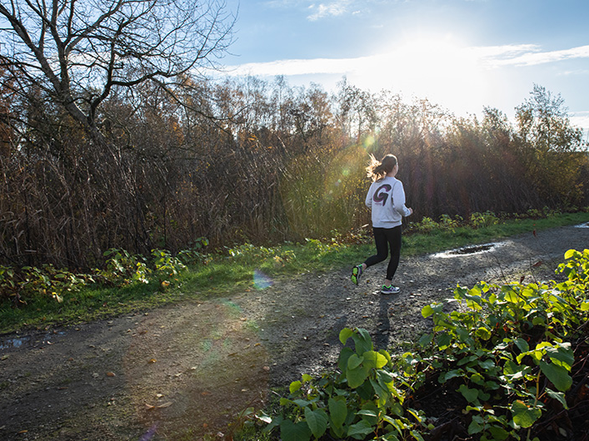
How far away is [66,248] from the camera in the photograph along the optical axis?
6674mm

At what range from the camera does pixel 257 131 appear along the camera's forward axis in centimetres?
1308

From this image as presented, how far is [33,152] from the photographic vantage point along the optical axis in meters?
6.95

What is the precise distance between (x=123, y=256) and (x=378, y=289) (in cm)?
463

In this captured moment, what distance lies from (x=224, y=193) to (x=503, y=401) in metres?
8.01

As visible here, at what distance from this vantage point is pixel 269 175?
10.3 metres

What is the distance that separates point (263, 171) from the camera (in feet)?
33.5

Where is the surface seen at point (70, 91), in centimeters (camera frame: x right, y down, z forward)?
(-544, -313, 966)

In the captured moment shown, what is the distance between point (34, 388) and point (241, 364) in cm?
177

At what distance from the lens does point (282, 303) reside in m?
5.53

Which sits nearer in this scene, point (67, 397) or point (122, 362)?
point (67, 397)

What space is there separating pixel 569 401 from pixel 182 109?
12.3m

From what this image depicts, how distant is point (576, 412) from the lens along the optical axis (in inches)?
87.1

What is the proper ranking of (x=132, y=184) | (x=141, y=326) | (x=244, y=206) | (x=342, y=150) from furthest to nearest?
(x=342, y=150), (x=244, y=206), (x=132, y=184), (x=141, y=326)

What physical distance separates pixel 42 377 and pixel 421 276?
541 cm

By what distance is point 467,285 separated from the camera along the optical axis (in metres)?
5.83

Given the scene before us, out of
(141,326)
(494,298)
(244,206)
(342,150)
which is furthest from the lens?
(342,150)

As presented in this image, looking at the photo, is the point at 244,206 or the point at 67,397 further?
the point at 244,206

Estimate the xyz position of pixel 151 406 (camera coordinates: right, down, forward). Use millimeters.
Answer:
(-1104, 1438, 3044)

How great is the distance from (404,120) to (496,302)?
55.6ft

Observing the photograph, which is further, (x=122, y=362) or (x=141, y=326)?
(x=141, y=326)

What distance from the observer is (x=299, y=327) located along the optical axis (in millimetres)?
4563

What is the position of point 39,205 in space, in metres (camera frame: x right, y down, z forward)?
(-4.19, -0.25, 6.55)
